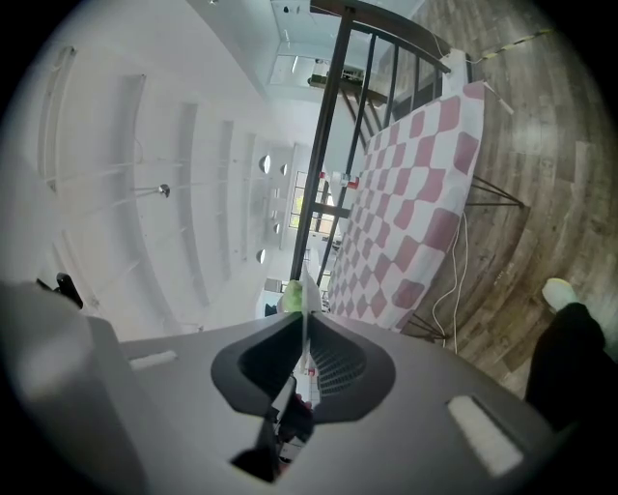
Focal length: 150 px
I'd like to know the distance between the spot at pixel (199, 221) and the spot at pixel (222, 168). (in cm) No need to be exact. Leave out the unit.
167
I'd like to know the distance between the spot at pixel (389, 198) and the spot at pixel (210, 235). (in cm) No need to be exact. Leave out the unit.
462
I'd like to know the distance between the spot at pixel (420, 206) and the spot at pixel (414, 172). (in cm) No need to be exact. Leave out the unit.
11
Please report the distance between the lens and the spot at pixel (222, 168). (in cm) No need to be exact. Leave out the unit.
361
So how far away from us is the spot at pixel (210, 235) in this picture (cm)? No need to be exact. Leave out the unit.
382
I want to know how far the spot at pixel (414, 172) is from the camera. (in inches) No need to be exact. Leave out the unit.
13
